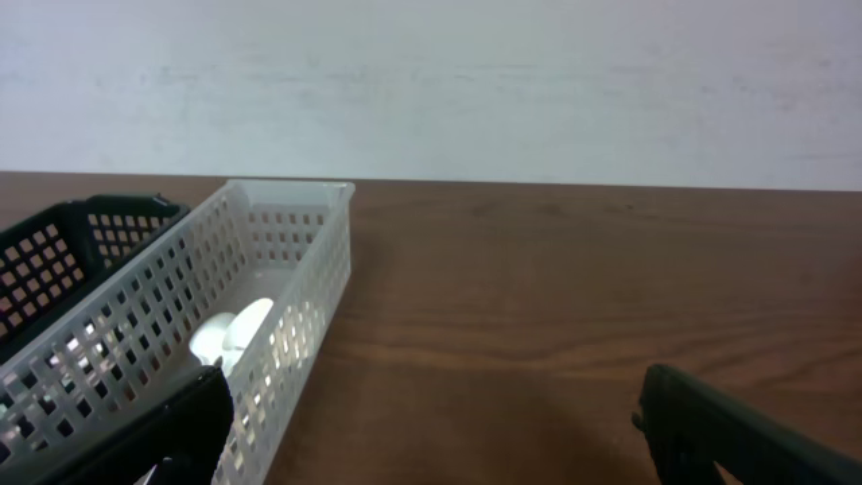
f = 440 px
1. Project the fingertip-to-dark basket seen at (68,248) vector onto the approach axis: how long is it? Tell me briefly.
Still 0.264 meters.
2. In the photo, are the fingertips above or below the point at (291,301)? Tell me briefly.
The fingertips appear below the point at (291,301) in the photo.
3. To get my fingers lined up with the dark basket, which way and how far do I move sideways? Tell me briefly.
Best guess: 0.313 meters to the left.
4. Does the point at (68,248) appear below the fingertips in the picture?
No.
